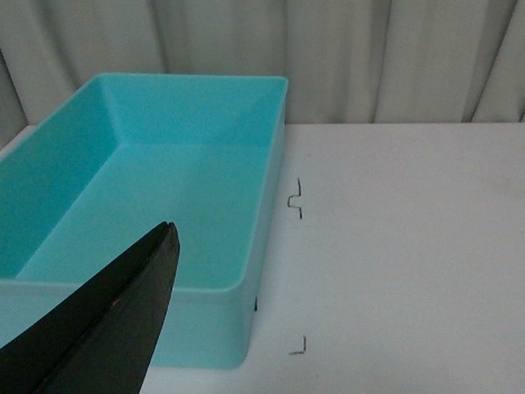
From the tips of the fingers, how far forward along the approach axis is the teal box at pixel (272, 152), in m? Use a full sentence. Counting only the direction the gripper points, the teal box at pixel (272, 152) is ahead of the jaw tips by 0.267 m.
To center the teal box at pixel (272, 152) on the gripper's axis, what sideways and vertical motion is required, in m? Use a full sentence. Move the gripper 0.043 m to the left and 0.152 m down.
